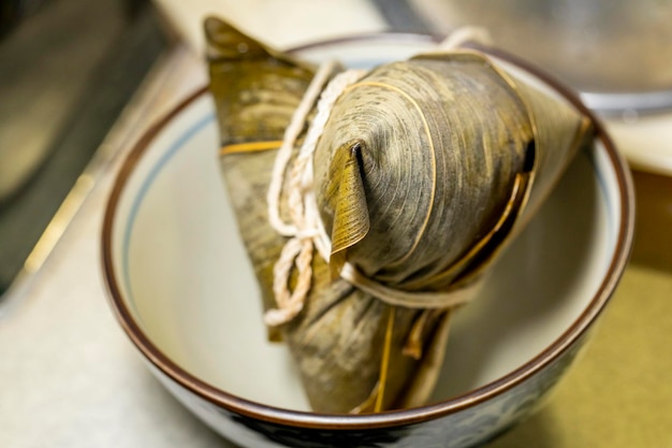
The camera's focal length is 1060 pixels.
[INFO] the brown bowl rim depth: 10.0 in
[INFO] the point at (200, 313) distance to camera: 13.4 in
[INFO] distant one of the point at (249, 47), the point at (468, 104): The point at (249, 47)
[INFO] the point at (396, 78) distance to camera: 10.9 in
[INFO] the point at (468, 104) to the brown bowl rim seen at (394, 415) straight line: 3.2 in
